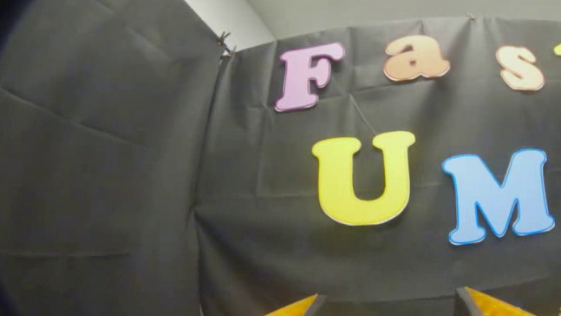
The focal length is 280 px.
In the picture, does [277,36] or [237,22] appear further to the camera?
[277,36]

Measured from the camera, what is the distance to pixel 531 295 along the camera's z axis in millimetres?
472

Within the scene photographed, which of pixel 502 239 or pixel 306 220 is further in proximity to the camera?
pixel 306 220

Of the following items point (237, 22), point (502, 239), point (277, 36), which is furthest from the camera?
point (277, 36)

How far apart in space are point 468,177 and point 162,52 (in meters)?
1.345

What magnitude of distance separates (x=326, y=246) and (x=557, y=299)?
2.641ft

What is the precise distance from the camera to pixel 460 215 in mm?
682

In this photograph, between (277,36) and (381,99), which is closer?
(381,99)

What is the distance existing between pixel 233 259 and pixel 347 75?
3.106ft

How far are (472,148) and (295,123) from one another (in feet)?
2.233

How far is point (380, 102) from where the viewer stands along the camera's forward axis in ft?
3.187

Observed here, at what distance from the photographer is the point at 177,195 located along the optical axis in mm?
1046

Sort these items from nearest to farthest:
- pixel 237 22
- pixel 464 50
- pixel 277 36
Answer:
pixel 464 50, pixel 237 22, pixel 277 36

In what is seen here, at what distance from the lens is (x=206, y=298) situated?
3.246 feet

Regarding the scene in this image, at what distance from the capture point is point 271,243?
93.7 cm

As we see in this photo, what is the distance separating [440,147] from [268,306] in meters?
0.887

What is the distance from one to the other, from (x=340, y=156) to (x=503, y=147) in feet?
1.865

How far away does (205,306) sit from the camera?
3.234 ft

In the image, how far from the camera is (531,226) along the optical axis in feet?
1.798

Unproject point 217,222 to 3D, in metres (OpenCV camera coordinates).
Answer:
(-0.262, 0.274, 1.053)

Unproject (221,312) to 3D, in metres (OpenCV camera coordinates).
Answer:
(-0.300, 0.680, 0.958)

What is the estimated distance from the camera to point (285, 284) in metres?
0.876

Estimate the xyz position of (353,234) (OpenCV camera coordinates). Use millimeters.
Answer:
(220, 277, 825)
